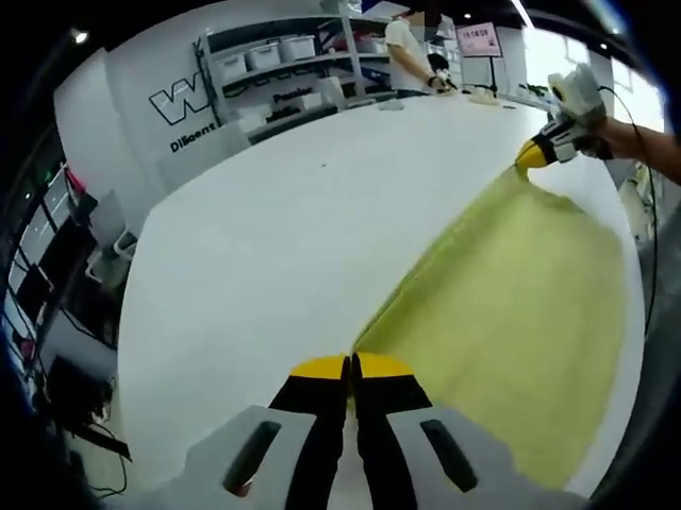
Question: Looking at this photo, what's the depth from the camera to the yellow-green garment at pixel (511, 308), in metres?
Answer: Approximately 0.137 metres.

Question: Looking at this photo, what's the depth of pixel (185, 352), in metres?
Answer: Approximately 0.172 metres.

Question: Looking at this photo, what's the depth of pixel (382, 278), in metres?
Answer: Approximately 0.196 metres.

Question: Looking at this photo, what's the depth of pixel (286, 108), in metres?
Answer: Approximately 1.837 metres.

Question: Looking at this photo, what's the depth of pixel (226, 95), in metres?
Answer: Approximately 1.718 metres.

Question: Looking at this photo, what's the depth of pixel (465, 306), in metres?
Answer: Approximately 0.149 metres.

